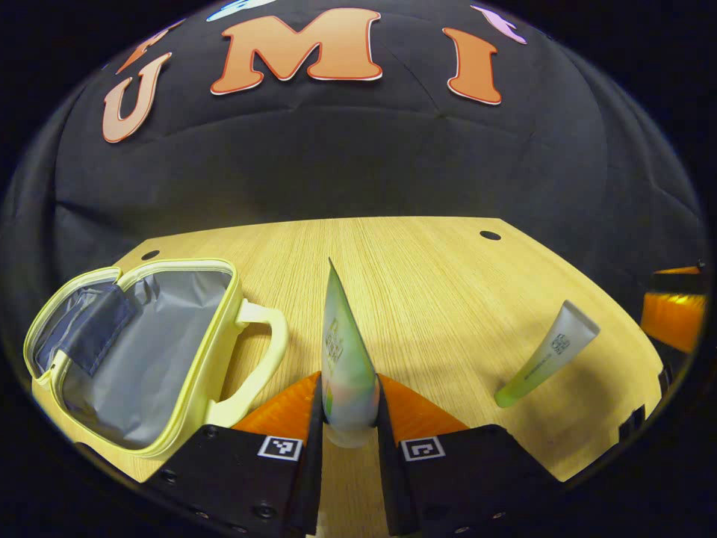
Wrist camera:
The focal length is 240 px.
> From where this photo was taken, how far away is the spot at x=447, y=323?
About 10.8 in
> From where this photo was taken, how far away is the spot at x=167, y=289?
About 11.2 in
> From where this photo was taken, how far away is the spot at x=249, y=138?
About 16.7 in
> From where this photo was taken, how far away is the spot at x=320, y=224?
About 22.6 in
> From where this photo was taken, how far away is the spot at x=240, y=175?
About 19.1 in
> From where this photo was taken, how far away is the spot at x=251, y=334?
About 10.1 in
